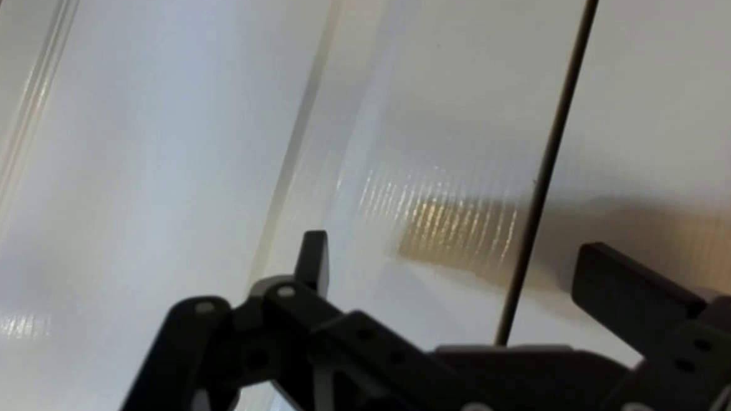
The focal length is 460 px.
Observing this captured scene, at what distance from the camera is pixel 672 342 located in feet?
0.297

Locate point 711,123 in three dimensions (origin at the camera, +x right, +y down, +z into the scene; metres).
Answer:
(0.114, -0.027, 0.150)

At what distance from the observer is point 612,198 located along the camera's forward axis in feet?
0.525

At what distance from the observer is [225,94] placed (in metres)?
0.247

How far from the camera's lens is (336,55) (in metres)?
0.218

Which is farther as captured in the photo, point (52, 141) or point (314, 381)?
point (52, 141)

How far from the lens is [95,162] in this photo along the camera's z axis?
0.963 ft

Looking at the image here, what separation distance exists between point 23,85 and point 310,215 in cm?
28.9

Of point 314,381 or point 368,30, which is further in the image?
point 368,30

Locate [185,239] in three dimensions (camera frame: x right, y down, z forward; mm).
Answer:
(-97, 18, 248)

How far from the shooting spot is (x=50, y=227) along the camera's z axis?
0.306 m

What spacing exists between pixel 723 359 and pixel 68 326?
12.64 inches

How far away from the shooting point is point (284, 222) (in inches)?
8.63

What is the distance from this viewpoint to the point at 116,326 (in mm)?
263

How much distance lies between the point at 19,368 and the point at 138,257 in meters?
0.127

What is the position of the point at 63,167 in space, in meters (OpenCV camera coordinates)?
(-0.203, -0.026, 0.309)

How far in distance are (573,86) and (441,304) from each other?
0.320 feet

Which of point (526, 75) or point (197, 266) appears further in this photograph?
point (197, 266)

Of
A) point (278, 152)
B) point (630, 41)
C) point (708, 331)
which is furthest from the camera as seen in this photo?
point (278, 152)

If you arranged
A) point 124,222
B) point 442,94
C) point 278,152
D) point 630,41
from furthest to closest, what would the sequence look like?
point 124,222, point 278,152, point 442,94, point 630,41

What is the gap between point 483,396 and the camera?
0.074 metres

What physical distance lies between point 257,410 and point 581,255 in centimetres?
15.7

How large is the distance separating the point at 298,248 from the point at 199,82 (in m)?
0.117
